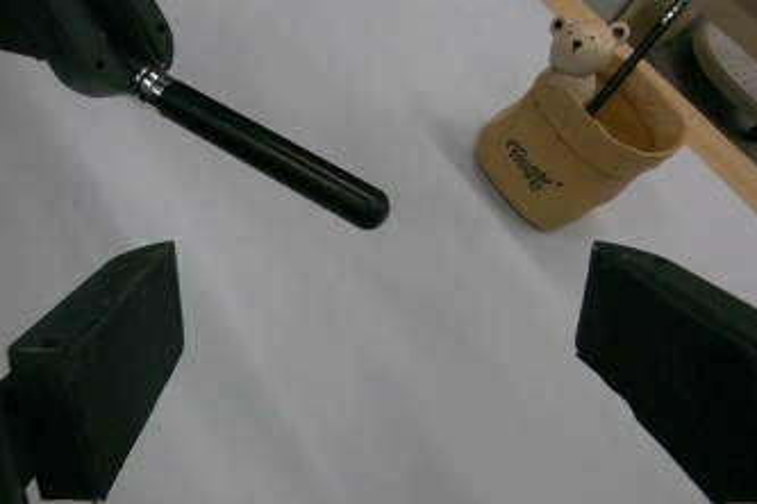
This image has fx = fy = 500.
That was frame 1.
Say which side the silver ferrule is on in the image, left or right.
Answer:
Left
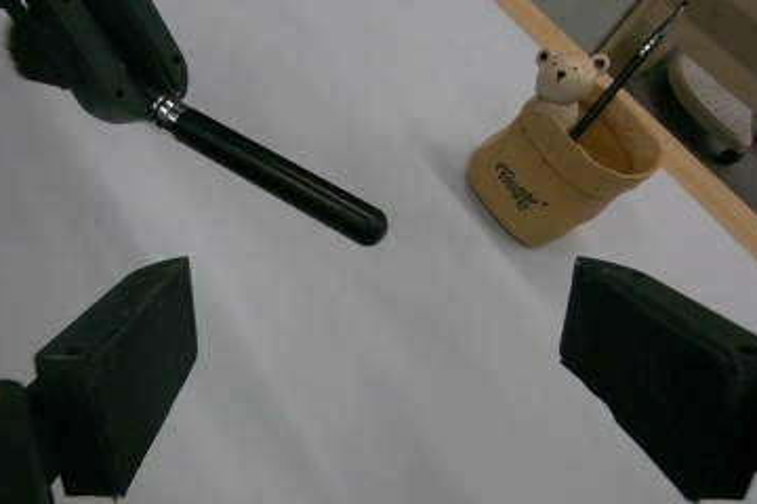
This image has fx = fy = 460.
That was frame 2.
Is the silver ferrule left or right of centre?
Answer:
Left
